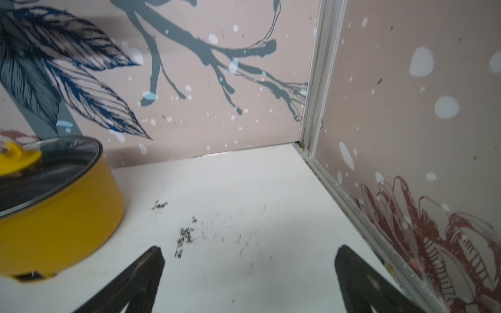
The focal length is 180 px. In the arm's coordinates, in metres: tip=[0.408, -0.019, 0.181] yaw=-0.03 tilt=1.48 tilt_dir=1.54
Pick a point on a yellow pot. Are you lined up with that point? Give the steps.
Yellow pot: pixel (54, 216)
Spot straight below the gripper: below the image
Offset right in the image ≈ -0.232 m
Offset up in the image ≈ 0.084 m
Image right, in the arm's axes = (cos(yaw), sin(yaw)) = (cos(-0.03), sin(-0.03)) = (1.000, -0.030)
Image up, in the arm's axes = (-sin(yaw), cos(yaw)) = (0.030, 1.000)
Move = offset right × image right + offset up × image up = -0.232 × (1.000, -0.030) + 0.084 × (0.030, 1.000) = (-0.229, 0.091) m
New position = tip + move = (0.408, -0.019) + (-0.229, 0.091) = (0.179, 0.072) m
Distance to move = √((-0.229)² + 0.091²) = 0.246 m
Lined up (within 0.02 m)? 0.246 ≥ 0.02, so no
